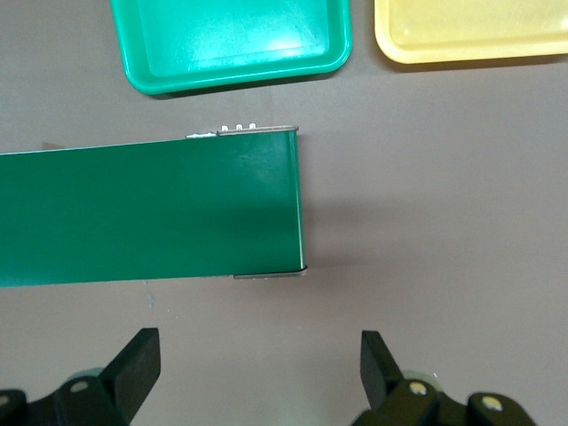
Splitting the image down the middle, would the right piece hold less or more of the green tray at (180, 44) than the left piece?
Less

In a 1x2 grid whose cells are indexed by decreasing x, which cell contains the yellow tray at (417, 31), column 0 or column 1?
Column 0

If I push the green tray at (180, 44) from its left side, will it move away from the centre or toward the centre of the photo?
Toward the centre

